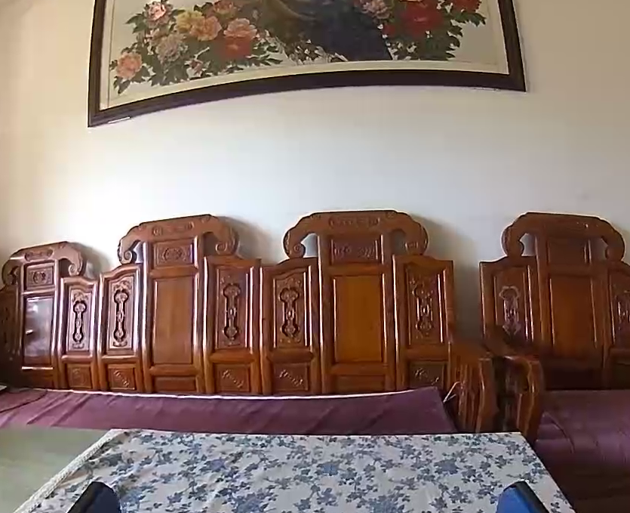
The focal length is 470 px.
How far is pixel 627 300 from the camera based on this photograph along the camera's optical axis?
4.964ft

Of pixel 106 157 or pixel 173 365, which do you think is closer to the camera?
pixel 173 365

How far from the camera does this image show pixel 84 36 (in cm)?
188.4

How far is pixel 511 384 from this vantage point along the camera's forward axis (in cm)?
115.7

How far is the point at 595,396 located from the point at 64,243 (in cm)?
224.0

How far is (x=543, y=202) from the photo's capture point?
5.409 feet

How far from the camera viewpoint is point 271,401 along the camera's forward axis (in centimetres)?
152.6

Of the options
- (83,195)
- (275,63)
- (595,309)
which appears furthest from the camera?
(83,195)

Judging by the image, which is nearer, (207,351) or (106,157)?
(207,351)

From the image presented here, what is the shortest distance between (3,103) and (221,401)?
6.315ft

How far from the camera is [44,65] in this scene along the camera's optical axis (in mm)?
1916

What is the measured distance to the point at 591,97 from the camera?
1.606 m

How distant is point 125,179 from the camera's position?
6.150ft

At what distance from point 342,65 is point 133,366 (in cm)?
145.0

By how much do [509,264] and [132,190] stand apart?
153.5 centimetres

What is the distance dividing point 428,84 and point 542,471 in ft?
4.709

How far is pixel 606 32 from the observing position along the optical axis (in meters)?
1.579

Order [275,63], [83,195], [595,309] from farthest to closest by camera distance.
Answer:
[83,195] → [275,63] → [595,309]

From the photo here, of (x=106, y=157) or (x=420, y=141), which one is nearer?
(x=420, y=141)

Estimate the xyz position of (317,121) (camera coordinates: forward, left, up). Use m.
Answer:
(1.768, -0.010, 0.532)

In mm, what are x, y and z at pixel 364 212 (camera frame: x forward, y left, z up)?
(1710, -182, 164)

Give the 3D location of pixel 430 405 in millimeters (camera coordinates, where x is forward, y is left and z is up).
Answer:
(1403, -374, -466)

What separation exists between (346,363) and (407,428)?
0.416 meters
